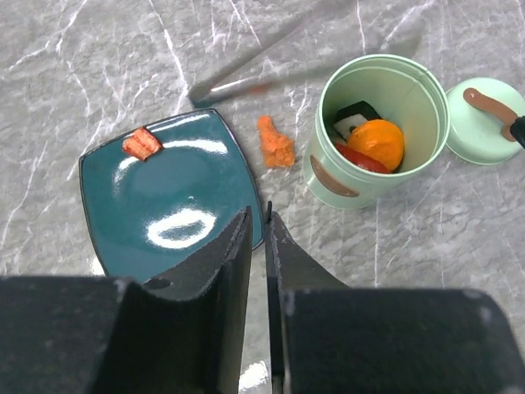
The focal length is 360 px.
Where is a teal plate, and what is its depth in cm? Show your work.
Pixel: (156, 209)
Edge pixels: (87, 220), (249, 171)
Span in the image = sqrt((249 - 87)^2 + (220 - 171)^2) = 169 px
Real span: about 18.7 cm
Distance = focal length * real span / span in the image = 360 * 18.7 / 169 = 39.8 cm
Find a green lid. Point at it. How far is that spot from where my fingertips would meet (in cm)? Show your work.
Where the fingertips would meet: at (258, 217), depth: about 14.9 cm
Green lid: at (475, 139), depth: about 41.9 cm
Forward = object depth - fingertip depth = 41.9 - 14.9 = 27.0 cm
Right of the fingertips: about 24.3 cm
Down from the fingertips: about -5.9 cm
Straight-line distance = sqrt(forward^2 + right^2 + down^2) = sqrt(27.0^2 + 24.3^2 + (-5.9)^2) = 36.8 cm
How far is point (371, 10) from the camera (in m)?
0.488
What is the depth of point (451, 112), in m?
0.429
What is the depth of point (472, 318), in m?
0.032
